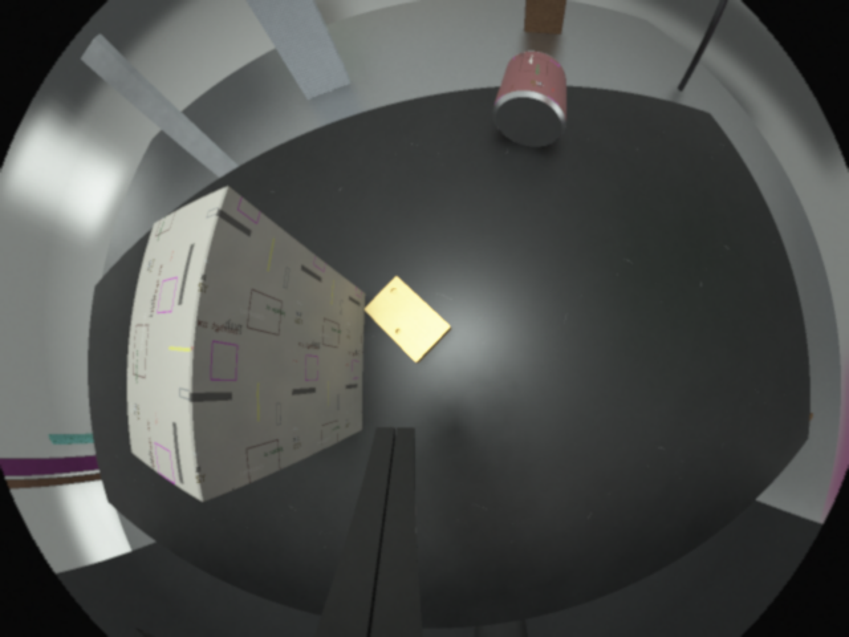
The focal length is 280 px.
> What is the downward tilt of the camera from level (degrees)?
76°.
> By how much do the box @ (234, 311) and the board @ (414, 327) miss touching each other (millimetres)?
4 mm.
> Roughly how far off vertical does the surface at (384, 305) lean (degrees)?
90°.
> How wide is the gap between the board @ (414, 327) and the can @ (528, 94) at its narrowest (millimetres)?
188 mm.
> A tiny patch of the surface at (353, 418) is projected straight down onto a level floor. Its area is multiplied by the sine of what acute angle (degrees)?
0°.
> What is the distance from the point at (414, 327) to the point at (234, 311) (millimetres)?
142 mm.
